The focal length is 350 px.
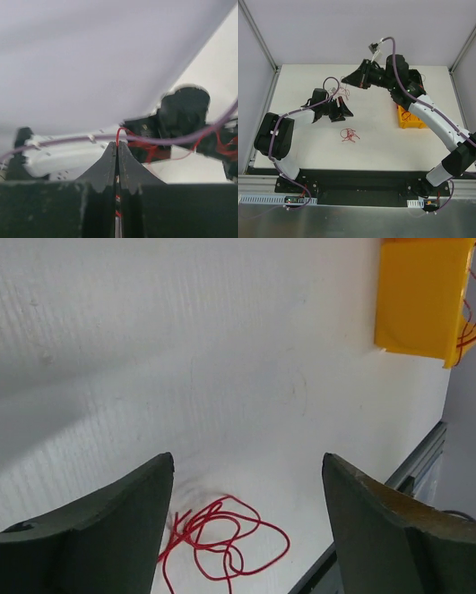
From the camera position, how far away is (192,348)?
0.198 meters

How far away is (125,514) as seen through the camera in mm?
94

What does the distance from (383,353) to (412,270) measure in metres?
0.101

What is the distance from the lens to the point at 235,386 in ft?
0.761

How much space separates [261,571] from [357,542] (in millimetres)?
249

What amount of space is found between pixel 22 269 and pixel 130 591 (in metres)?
0.119

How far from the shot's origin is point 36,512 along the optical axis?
0.158 meters

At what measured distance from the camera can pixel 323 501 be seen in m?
0.381

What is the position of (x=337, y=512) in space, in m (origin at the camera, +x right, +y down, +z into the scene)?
(0.035, 0.034, 0.121)

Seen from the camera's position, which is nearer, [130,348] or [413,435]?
[130,348]

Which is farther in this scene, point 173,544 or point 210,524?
point 210,524

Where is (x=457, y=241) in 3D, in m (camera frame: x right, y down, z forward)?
(0.179, -0.143, 0.279)

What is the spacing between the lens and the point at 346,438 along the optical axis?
0.382m

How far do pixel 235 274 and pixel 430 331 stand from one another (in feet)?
0.704

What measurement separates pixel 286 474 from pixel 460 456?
63.7cm

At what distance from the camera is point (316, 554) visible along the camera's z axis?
40.5cm

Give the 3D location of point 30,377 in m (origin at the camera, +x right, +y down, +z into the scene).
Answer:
(-0.083, -0.015, 0.143)

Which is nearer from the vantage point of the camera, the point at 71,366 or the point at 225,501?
the point at 71,366

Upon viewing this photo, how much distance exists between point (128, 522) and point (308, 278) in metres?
0.223

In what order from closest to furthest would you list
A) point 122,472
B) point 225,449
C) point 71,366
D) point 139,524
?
point 139,524
point 71,366
point 122,472
point 225,449

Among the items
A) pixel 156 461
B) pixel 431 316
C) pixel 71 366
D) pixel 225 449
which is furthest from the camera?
pixel 431 316

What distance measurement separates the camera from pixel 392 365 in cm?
42.9

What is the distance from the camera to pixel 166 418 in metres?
0.198
